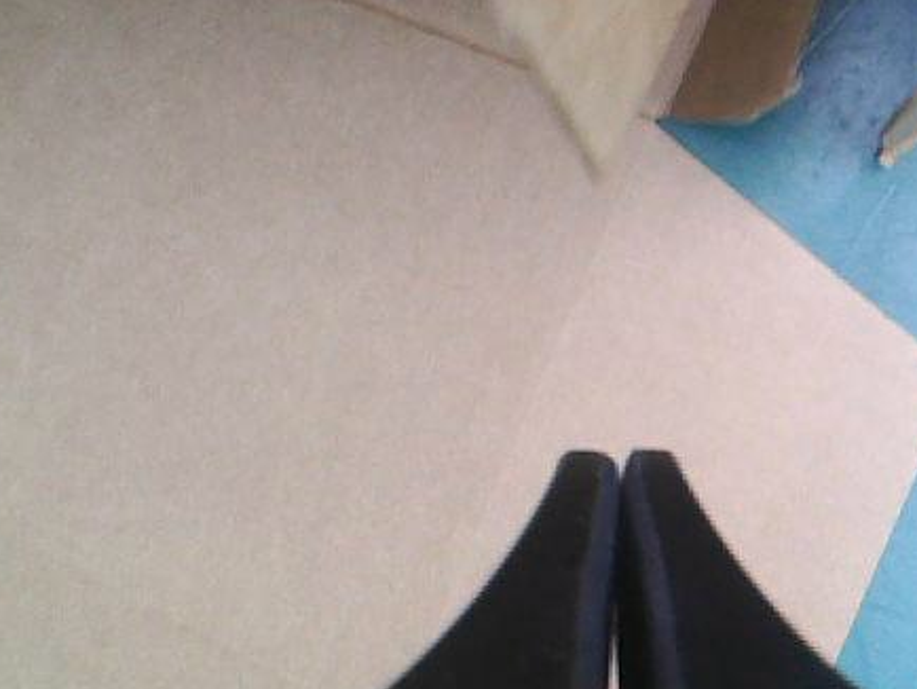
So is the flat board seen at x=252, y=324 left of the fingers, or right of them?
left
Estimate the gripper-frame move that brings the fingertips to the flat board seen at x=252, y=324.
10.4 cm to the left / 5.3 cm down / 17.1 cm forward
